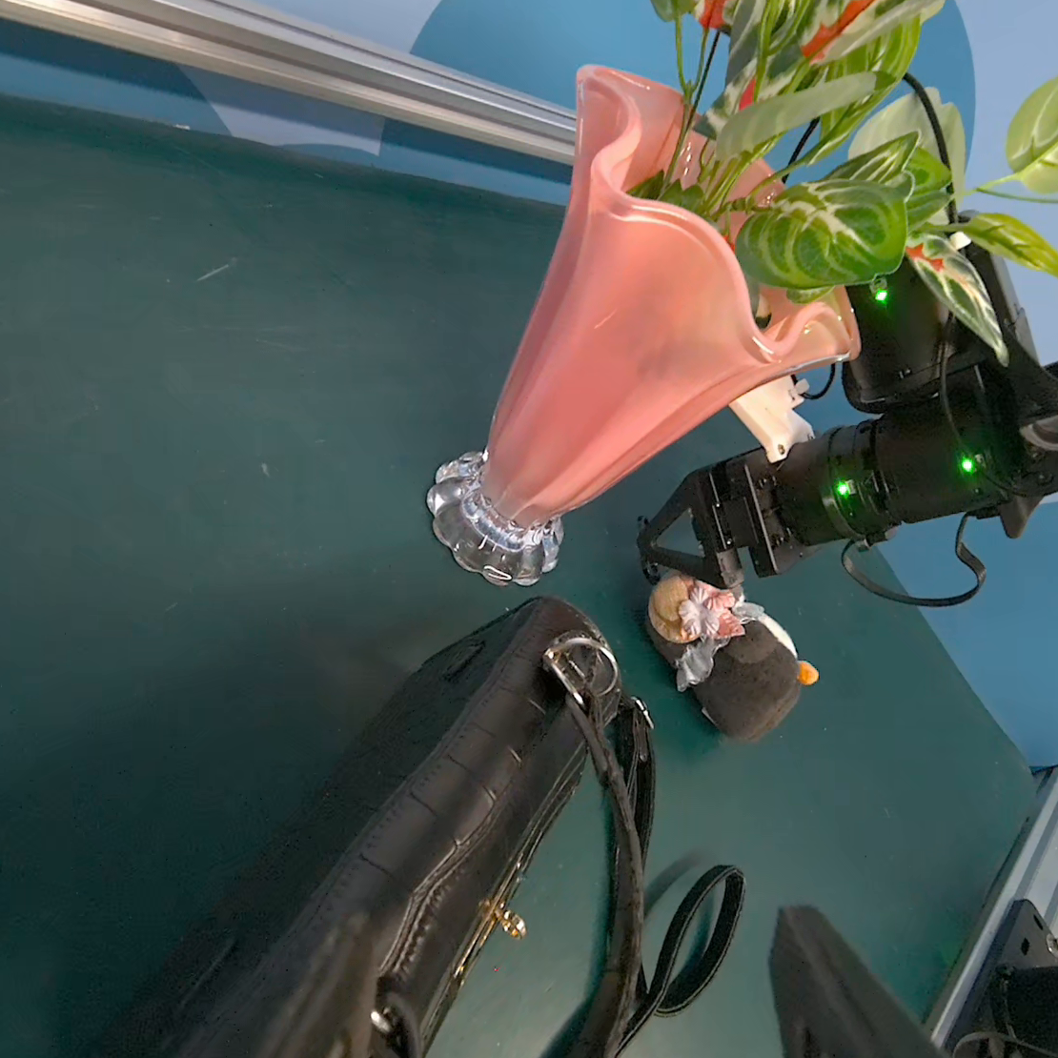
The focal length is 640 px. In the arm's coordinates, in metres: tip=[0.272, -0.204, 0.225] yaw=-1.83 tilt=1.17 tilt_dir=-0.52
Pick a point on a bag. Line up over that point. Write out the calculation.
Bag: at (457, 806)
Going straight down, the gripper lands at: (394, 939)
Error right in the picture: about 0.013 m
Error up in the picture: about 0.030 m
Picture right, in the arm's axes = (cos(yaw), sin(yaw)) = (cos(-1.83), sin(-1.83)) = (-0.256, -0.967)
Picture up, in the arm's axes = (-sin(yaw), cos(yaw)) = (0.967, -0.256)
Move = error right * picture right + error up * picture up = 0.013 * (-0.256, -0.967) + 0.030 * (0.967, -0.256) = (0.026, -0.020) m
Target = tip + move = (0.272, -0.204) + (0.026, -0.020) = (0.298, -0.224) m
Length of the move = sqrt(0.026^2 + (-0.020)^2) = 0.033 m
Lined up to begin with (within 0.02 m)? 0.033 >= 0.02, so no
